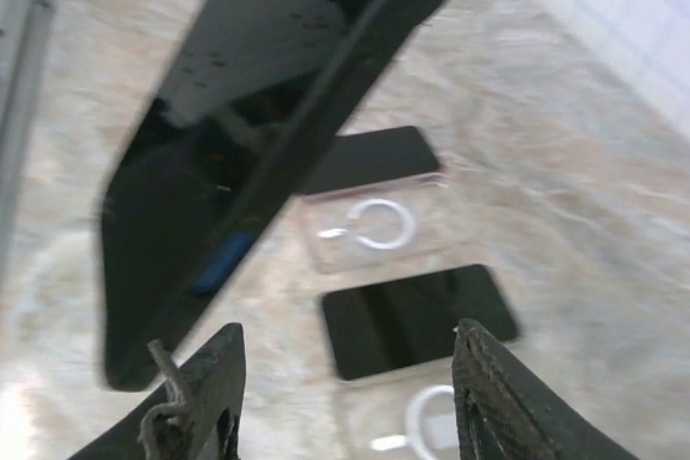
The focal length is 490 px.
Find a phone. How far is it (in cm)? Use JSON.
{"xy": [393, 325], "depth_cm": 35.6}
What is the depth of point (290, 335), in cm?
35.0
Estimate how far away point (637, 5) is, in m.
0.62
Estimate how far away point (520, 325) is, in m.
0.36
